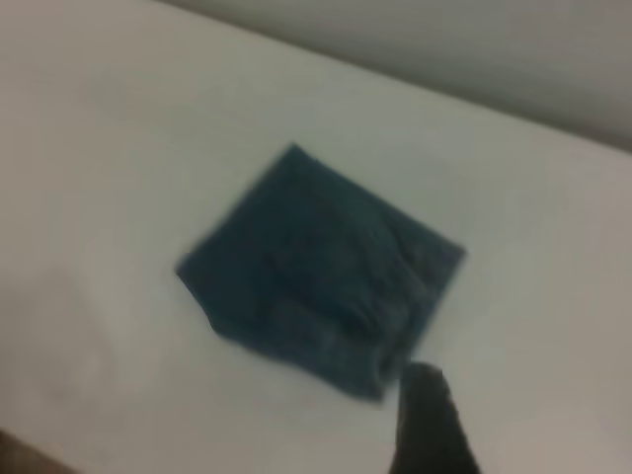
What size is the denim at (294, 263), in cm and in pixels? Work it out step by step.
True span ≈ 25.4 cm
Edges: (225, 220), (417, 339)
Span in pixels = √((417 - 225)² + (339 - 220)²) = 226 px
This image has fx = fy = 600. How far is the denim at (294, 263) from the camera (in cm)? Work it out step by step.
Distance = focal length · true span / span in pixels = 600 · 25.4 / 226 = 67.4 cm
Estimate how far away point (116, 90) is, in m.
0.80
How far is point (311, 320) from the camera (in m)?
0.63
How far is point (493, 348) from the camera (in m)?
0.62
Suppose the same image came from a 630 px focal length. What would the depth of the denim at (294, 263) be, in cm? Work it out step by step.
Distance = focal length · true span / span in pixels = 630 · 25.4 / 226 = 70.8 cm
